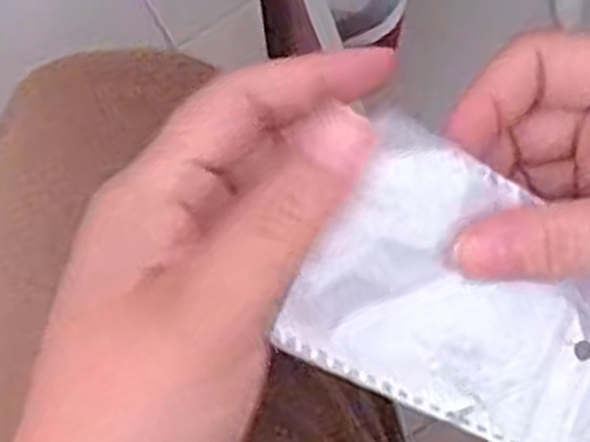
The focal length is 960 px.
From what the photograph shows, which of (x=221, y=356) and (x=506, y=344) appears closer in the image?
(x=221, y=356)

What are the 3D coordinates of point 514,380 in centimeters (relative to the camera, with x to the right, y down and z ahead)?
(6.1, 4.5, 26.8)

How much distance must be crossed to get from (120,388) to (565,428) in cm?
12.5

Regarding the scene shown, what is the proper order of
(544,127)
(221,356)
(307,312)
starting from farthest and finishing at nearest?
(544,127) → (307,312) → (221,356)

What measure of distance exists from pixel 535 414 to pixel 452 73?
61.1 cm

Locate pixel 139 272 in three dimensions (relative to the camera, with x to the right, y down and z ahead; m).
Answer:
(-0.037, 0.012, 0.229)

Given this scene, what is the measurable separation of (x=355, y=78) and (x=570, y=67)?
0.06m

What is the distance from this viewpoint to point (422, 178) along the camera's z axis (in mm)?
261

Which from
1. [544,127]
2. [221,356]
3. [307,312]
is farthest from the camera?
[544,127]

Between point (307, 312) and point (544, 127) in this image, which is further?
point (544, 127)

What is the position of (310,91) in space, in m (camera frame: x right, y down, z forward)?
(0.004, -0.036, 0.267)

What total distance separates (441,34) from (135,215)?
648 mm

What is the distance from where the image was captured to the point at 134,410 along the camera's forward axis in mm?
221

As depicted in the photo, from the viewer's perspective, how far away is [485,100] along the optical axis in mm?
264

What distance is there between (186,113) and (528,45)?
9.7 cm

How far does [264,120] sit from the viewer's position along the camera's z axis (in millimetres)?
263

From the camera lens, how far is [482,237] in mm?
256

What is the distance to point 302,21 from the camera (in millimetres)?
628

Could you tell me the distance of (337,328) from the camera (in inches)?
10.01

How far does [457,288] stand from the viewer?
26.7 cm

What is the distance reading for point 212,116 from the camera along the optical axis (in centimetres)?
25.6
